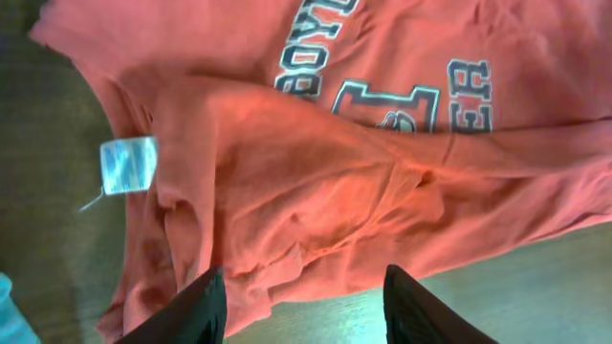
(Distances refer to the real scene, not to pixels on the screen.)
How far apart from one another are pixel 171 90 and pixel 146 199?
0.070 metres

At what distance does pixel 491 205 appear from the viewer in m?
0.284

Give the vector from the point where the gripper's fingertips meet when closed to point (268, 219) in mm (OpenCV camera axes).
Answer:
(-22, -6, 91)

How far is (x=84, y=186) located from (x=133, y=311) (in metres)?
0.081

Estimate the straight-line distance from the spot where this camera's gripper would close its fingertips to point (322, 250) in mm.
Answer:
124

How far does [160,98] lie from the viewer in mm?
183

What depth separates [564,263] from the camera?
1.115 feet

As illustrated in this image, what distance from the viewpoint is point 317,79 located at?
233 mm

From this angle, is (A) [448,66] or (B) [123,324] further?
(A) [448,66]

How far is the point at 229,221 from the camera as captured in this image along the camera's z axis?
18.1 centimetres

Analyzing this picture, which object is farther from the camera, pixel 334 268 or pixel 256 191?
pixel 334 268

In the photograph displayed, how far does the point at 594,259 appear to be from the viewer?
0.358 m

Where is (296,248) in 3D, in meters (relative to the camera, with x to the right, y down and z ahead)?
(-0.007, 0.049, 0.200)

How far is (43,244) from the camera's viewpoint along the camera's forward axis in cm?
18.1

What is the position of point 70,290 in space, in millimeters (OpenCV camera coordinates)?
(-144, 72, 186)

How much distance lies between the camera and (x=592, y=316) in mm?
358

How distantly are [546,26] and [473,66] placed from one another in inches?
4.56

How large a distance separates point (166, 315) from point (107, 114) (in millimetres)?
172

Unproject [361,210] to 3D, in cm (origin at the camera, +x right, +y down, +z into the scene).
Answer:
(3.9, 2.7, 22.3)

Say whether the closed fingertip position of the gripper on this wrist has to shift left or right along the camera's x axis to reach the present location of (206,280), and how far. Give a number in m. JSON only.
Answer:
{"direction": "left", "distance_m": 0.026}

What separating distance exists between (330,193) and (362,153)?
3.9 centimetres

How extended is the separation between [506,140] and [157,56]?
1.014 ft

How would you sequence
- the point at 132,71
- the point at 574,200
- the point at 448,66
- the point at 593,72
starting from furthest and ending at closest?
the point at 593,72 → the point at 574,200 → the point at 448,66 → the point at 132,71

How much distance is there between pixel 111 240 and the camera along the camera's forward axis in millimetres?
193

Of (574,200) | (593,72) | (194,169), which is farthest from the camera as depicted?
(593,72)

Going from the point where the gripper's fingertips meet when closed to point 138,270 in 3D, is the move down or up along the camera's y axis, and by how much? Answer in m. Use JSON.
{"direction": "down", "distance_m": 0.028}

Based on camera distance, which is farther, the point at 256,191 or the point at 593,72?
the point at 593,72
